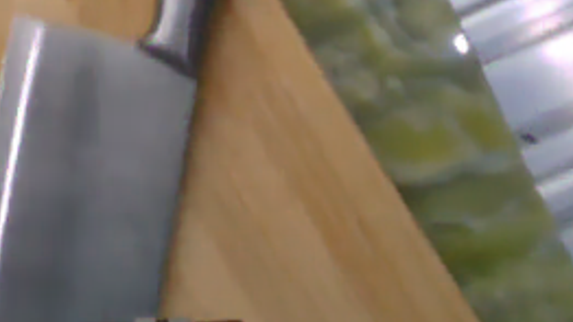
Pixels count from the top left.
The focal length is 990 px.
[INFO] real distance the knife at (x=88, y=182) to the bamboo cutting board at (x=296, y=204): 8.8 centimeters.
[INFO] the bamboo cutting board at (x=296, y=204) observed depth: 42.6 centimeters.
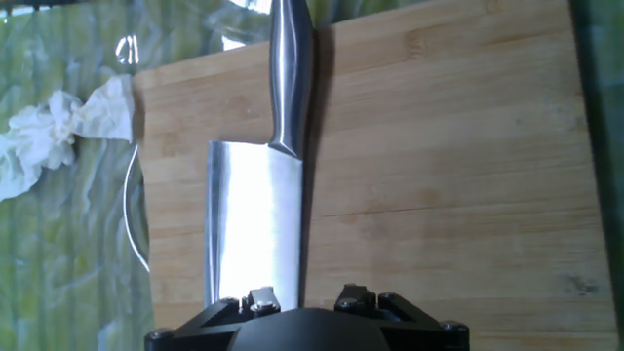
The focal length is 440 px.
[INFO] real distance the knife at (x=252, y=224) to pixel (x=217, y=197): 3.6 centimeters.
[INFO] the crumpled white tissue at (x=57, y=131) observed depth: 41.8 centimeters.
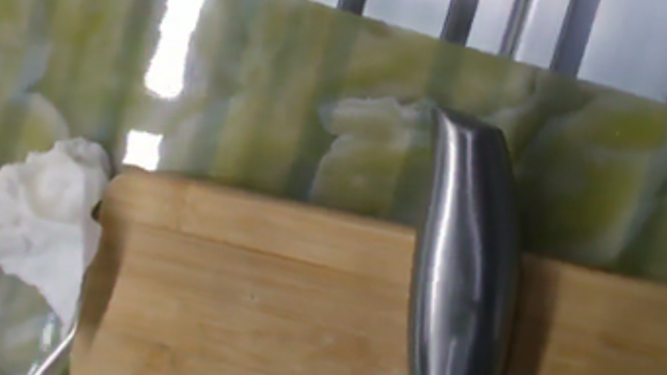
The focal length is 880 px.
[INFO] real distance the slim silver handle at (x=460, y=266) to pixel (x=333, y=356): 6.6 centimeters.
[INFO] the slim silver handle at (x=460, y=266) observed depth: 25.7 centimeters.
